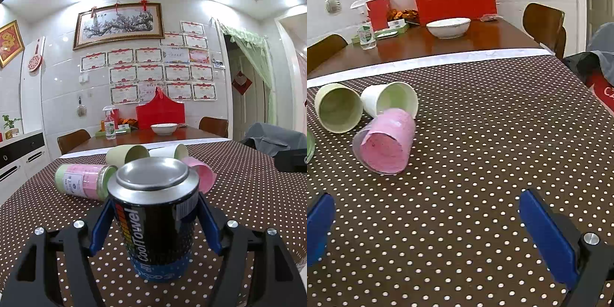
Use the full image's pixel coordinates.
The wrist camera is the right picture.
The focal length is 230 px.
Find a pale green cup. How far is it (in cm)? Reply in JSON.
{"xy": [338, 113], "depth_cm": 40.0}
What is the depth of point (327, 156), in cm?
33.7
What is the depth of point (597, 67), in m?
0.544
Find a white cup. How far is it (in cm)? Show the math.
Pixel: (390, 100)
Endpoints: (361, 99), (418, 99)
Span in the image = 418 − 361 = 57 px
True span ≈ 9.6 cm
Distance from the camera = focal length × true span ÷ span in the image = 230 × 9.6 ÷ 57 = 38.7 cm
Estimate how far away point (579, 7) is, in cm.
110.9
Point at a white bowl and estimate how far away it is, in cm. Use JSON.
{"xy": [448, 26], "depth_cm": 76.5}
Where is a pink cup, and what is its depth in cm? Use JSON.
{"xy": [386, 141], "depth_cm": 25.9}
